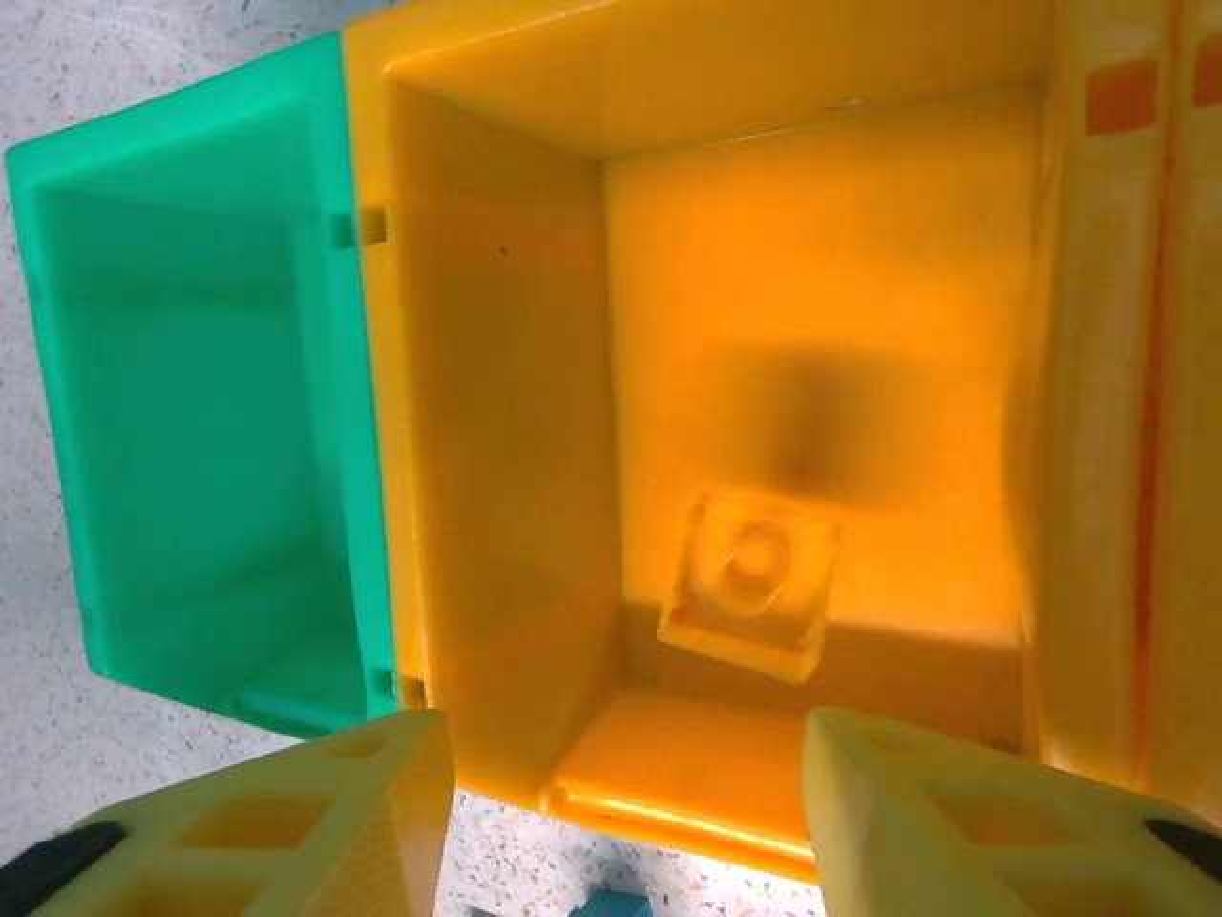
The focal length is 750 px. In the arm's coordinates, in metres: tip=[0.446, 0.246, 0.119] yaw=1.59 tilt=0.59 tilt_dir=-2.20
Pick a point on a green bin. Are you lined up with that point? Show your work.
Green bin: pixel (172, 383)
Spot straight below the gripper: (817, 565)
Offset right in the picture ≈ -0.175 m
Offset up in the picture ≈ 0.046 m
Picture right, in the arm's axes = (cos(yaw), sin(yaw)) = (cos(1.59), sin(1.59)) = (-0.019, 1.000)
Picture up, in the arm's axes = (-sin(yaw), cos(yaw)) = (-1.000, -0.019)
Move = offset right * picture right + offset up * picture up = -0.175 * (-0.019, 1.000) + 0.046 * (-1.000, -0.019) = (-0.043, -0.176) m
New position = tip + move = (0.446, 0.246) + (-0.043, -0.176) = (0.403, 0.070) m
Length of the move = sqrt((-0.043)^2 + (-0.176)^2) = 0.181 m
Lined up (within 0.02 m)? 0.181 >= 0.02, so no
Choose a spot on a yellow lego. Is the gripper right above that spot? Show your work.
Yellow lego: pixel (749, 579)
Spot straight below the gripper: (817, 565)
Offset right in the picture ≈ -0.016 m
Offset up in the picture ≈ -0.006 m
Picture right, in the arm's axes = (cos(yaw), sin(yaw)) = (cos(1.59), sin(1.59)) = (-0.019, 1.000)
Picture up, in the arm's axes = (-sin(yaw), cos(yaw)) = (-1.000, -0.019)
Move = offset right * picture right + offset up * picture up = -0.016 * (-0.019, 1.000) + (-0.006) * (-1.000, -0.019) = (0.006, -0.016) m
New position = tip + move = (0.446, 0.246) + (0.006, -0.016) = (0.452, 0.230) m
Length of the move = sqrt(0.006^2 + (-0.016)^2) = 0.017 m
Lined up (within 0.02 m)? 0.017 < 0.02, so yes
